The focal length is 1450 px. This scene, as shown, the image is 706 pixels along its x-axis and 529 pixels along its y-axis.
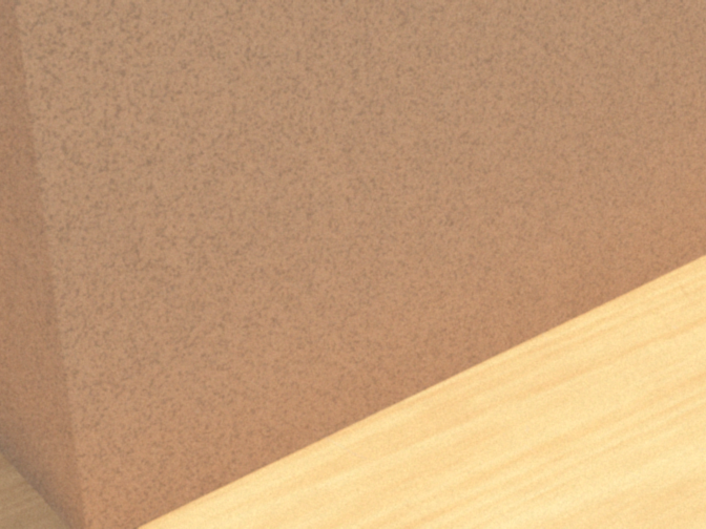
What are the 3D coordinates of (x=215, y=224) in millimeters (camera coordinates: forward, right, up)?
(480, -45, 13)

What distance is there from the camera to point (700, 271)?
66.2 cm

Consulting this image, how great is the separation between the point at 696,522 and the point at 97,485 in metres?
0.212

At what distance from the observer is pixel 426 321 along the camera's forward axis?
0.568 meters

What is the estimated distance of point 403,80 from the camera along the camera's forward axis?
50.6 centimetres

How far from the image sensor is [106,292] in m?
0.463

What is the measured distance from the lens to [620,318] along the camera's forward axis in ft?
2.064

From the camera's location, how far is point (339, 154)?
0.502 m

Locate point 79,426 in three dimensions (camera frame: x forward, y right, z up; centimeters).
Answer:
(48.0, -9.0, -5.4)

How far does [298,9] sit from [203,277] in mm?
95

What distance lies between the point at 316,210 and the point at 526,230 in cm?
11.4

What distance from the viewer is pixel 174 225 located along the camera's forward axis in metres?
0.469

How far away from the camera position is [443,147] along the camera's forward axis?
533mm

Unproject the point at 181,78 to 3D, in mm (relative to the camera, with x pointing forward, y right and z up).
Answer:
(447, -53, 57)

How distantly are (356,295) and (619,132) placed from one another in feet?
0.459

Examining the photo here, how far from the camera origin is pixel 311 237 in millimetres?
510

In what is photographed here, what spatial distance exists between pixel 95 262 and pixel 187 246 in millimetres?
34
